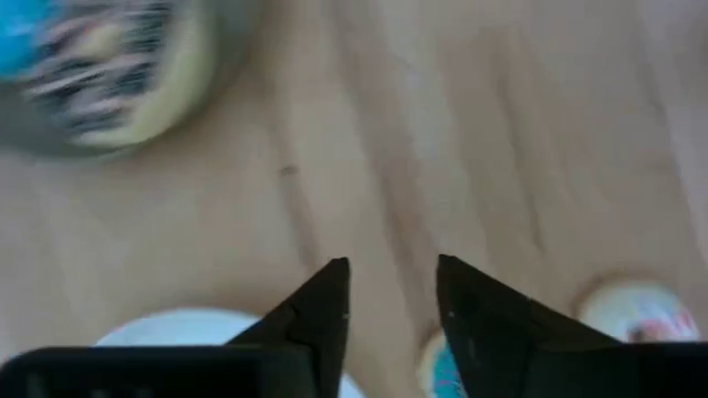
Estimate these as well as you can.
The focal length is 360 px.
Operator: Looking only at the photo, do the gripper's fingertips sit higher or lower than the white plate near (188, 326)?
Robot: higher
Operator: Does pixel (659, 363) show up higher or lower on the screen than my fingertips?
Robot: lower
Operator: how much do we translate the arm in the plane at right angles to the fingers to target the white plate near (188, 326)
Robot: left: 4.3 in, then down: 3.3 in
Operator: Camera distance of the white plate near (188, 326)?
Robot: 8.2 in
